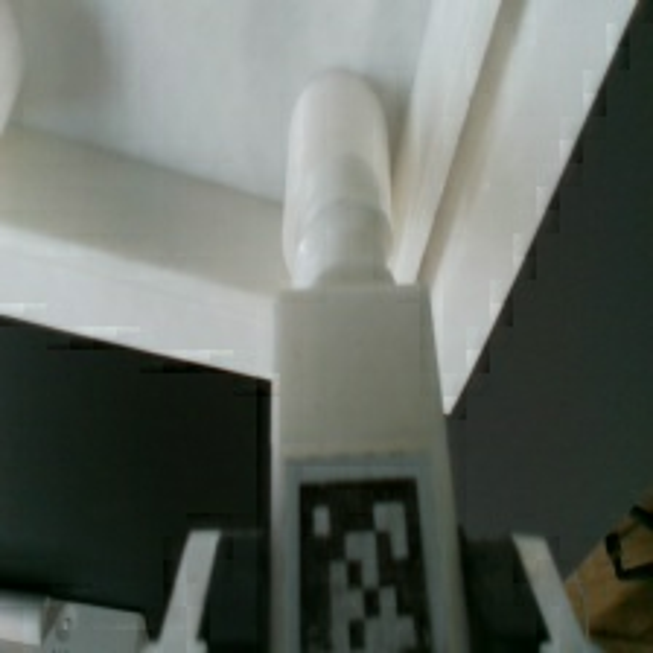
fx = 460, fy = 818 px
### Checking: how far is the surface at column 42, row 543 from my camera right now, in cm? Number only.
29.8

### Estimate depth: the surface at column 432, row 53. In cm, please. Number only.
12.7

### Please tell me the depth of the surface at column 141, row 188 as seen from the camera. In cm, please. Number only.
14.9

### Find which of the surface at column 558, row 225 and the surface at column 339, row 33 lies farther from the camera.
surface at column 558, row 225

